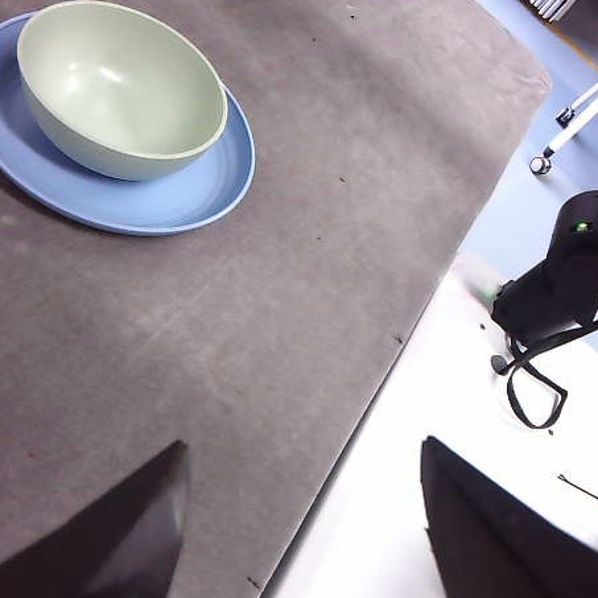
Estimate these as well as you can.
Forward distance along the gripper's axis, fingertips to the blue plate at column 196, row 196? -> 34.7 centimeters.
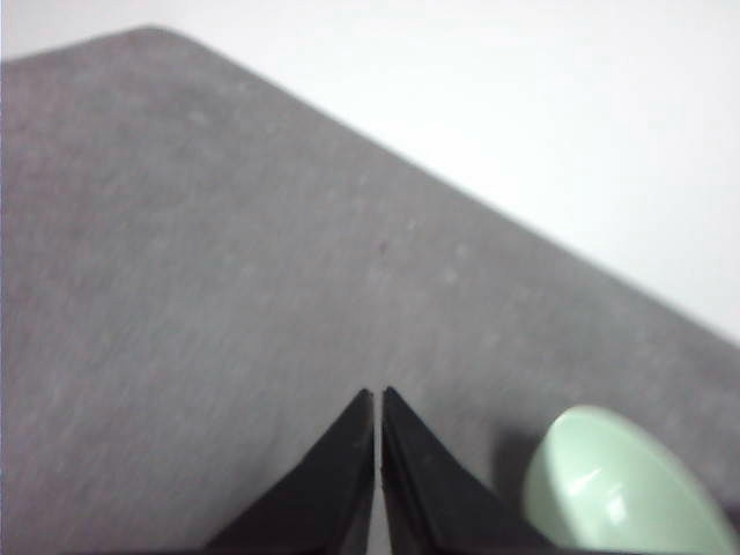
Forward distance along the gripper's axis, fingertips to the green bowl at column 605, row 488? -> 17.4 centimeters.
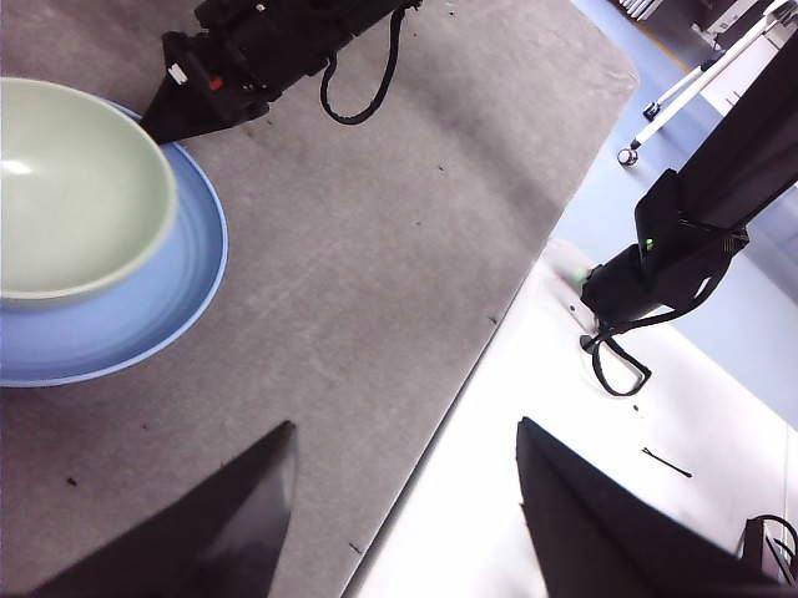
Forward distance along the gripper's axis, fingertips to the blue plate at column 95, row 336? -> 18.6 centimeters.
